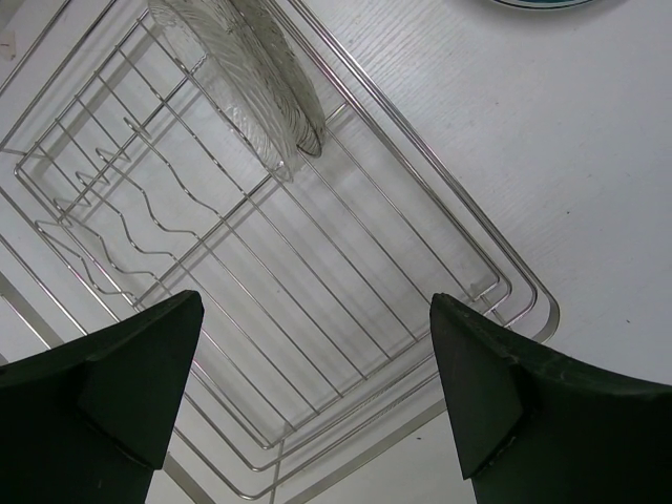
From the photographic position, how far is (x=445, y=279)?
14.54 inches

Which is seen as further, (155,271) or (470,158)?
(155,271)

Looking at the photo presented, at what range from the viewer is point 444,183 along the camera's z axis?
0.35 m

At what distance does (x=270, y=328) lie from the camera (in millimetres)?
401

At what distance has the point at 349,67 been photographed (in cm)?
34.5

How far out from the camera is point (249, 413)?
0.42m

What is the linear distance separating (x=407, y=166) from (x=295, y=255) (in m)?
0.13

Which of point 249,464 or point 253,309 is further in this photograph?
point 249,464

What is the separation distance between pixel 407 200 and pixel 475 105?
0.09m

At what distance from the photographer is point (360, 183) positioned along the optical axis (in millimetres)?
363

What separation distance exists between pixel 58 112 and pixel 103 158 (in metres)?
0.06

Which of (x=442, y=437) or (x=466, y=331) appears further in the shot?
(x=442, y=437)

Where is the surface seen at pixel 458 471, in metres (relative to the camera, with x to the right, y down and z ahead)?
(0.129, 0.214, 0.405)

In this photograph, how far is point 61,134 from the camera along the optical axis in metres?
0.39

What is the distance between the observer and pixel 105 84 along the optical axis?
374 millimetres

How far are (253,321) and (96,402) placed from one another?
12.62 inches

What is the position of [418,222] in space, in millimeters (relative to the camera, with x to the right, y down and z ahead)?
(79, -30, 363)
